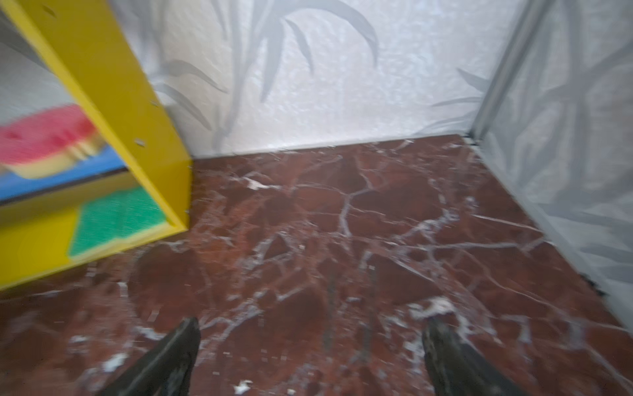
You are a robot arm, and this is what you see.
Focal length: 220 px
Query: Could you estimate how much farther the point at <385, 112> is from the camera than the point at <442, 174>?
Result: 3.4 in.
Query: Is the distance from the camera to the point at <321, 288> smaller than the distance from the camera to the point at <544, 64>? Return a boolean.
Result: True
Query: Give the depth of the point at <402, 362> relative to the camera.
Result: 9.1 in.
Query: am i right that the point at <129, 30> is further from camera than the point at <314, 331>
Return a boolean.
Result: True
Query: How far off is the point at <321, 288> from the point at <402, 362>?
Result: 4.4 in.
